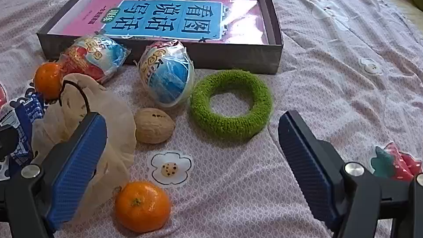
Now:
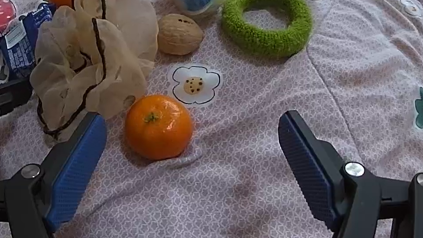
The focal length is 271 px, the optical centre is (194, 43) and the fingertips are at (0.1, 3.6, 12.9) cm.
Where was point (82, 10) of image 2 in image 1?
[68, 108]
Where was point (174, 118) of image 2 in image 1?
[155, 200]
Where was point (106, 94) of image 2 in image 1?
[97, 186]
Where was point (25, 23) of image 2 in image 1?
[17, 112]
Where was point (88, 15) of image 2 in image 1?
[74, 112]
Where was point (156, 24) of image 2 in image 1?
[133, 123]
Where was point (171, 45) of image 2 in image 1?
[147, 137]
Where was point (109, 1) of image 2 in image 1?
[91, 106]
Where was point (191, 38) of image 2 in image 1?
[164, 130]
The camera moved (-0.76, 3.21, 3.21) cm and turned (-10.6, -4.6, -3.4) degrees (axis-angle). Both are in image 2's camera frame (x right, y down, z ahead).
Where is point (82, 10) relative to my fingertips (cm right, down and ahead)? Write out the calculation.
Match in image 1: (68, 108)
Lens distortion: too large to triangulate
Depth by eye ~ 17.1 cm
Right of the camera ~ -7.6 cm
Down from the camera ~ -2.2 cm
From the fingertips = (right, down, depth) - fingertips = (-7.6, -2.2, 17.1) - (0.1, 3.6, 12.9) = (-7.7, -5.8, 4.2) cm
Would the fingertips close on that exact spot? no
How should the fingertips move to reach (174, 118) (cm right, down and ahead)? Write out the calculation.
Match in image 1: (155, 200)
Lens distortion: too large to triangulate
Depth by eye ~ 14.0 cm
Right of the camera = (x - centre x) * depth / focal length = (174 - 194) * 14.0 / 271 = -1.0 cm
Down from the camera = (y - centre y) * depth / focal length = (118 - 43) * 14.0 / 271 = 3.9 cm
From the fingertips = (right, down, depth) - fingertips = (-1.0, 3.9, 14.0) - (0.1, 3.6, 12.9) = (-1.1, 0.3, 1.1) cm
Would the fingertips close on that exact spot? maybe
